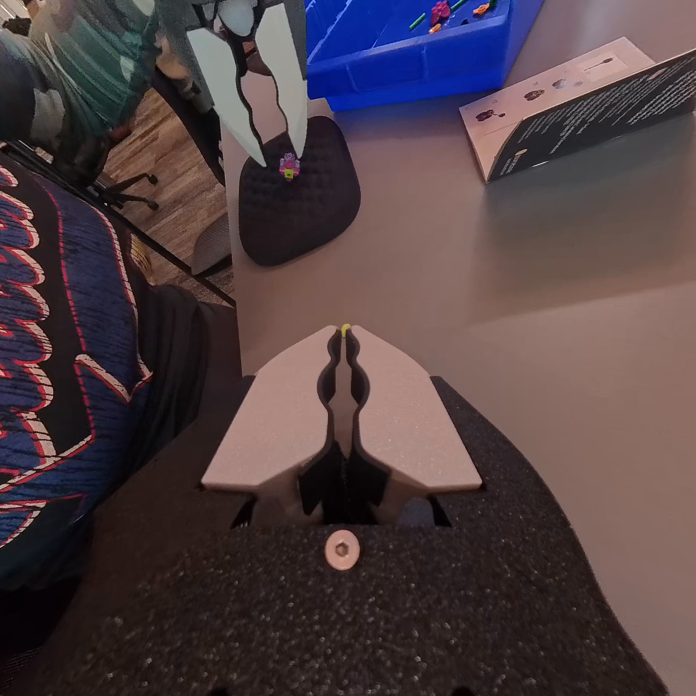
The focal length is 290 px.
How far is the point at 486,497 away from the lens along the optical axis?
0.062 m

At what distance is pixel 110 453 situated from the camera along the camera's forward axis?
0.177m

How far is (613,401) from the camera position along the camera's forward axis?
14.0 centimetres

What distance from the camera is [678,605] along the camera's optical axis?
0.109 meters

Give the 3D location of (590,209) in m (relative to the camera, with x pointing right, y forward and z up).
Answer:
(0.151, 0.182, 0.086)

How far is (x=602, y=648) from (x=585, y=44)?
382 millimetres

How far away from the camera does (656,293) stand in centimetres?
15.1

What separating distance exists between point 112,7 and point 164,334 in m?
0.290

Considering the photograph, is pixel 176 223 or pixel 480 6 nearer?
pixel 480 6

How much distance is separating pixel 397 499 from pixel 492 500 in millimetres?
21

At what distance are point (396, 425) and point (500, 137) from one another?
25.8 centimetres

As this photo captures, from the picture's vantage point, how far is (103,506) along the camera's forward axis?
194 millimetres

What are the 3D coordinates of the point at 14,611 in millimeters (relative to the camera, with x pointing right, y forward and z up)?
(-239, 209, -189)

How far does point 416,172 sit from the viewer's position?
254mm

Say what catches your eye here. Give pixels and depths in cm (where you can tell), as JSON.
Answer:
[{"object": "blue parts bin", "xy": [395, 64], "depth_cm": 25.3}, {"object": "mat", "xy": [301, 218], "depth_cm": 25.9}, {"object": "open instruction booklet", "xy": [564, 94]}]

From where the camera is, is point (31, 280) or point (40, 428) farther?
point (31, 280)

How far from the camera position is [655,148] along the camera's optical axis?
181 mm

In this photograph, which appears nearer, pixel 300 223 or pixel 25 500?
pixel 25 500
